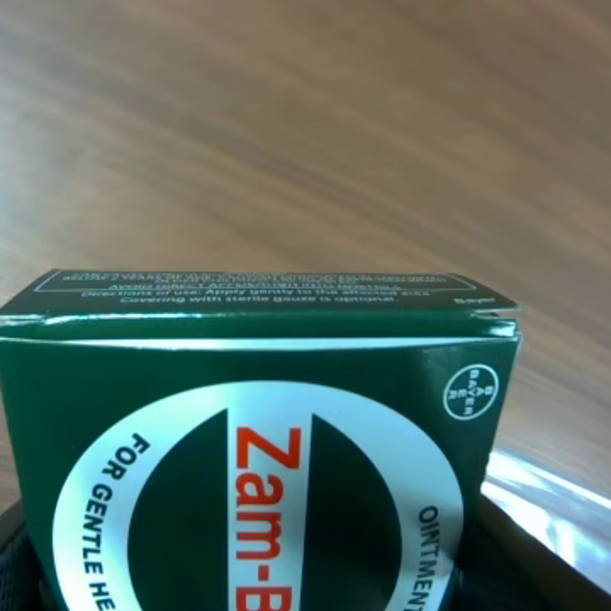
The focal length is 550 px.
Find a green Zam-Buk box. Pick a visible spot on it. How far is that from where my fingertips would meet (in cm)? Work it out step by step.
Where the fingertips would meet: at (253, 501), depth ≈ 9.5 cm
Green Zam-Buk box: at (252, 413), depth ≈ 6.4 cm
Ahead = object depth − fingertip depth = 6.4 − 9.5 = -3.1 cm
Right of the fingertips ≈ 0.0 cm
Down from the fingertips ≈ -2.1 cm
Total distance = √(ahead² + right² + down²) = √((-3.1)² + 0.0² + (-2.1)²) = 3.7 cm
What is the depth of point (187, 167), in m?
0.318
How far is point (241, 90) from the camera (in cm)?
33.1
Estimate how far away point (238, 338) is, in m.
0.062
